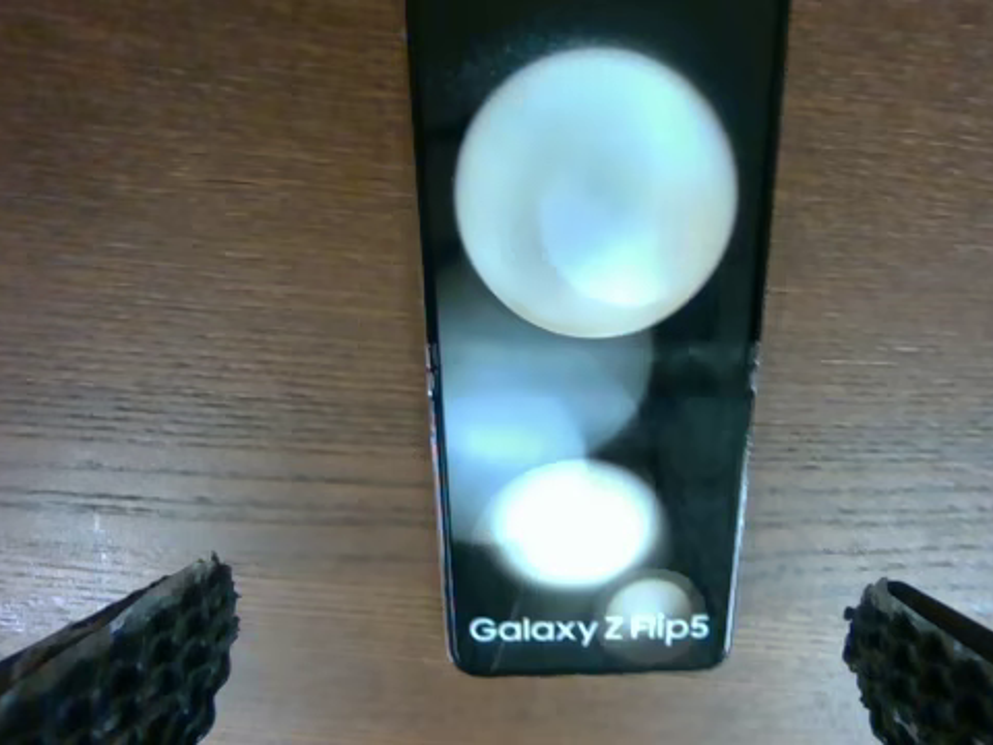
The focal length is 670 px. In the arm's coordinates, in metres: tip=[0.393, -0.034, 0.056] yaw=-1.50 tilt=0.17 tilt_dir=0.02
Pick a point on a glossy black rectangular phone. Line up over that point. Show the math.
Glossy black rectangular phone: at (594, 104)
Going straight down, the gripper lands at: (551, 448)
Offset right in the picture ≈ 0.007 m
Offset up in the picture ≈ 0.073 m
Picture right, in the arm's axes = (cos(yaw), sin(yaw)) = (cos(-1.50), sin(-1.50)) = (0.071, -0.997)
Picture up, in the arm's axes = (-sin(yaw), cos(yaw)) = (0.997, 0.071)
Move = offset right × picture right + offset up × picture up = 0.007 × (0.071, -0.997) + 0.073 × (0.997, 0.071) = (0.073, -0.002) m
Target = tip + move = (0.393, -0.034) + (0.073, -0.002) = (0.466, -0.036) m
Distance to move = √(0.073² + (-0.002)²) = 0.073 m
Lined up before the move (within 0.02 m)? 0.073 ≥ 0.02, so no
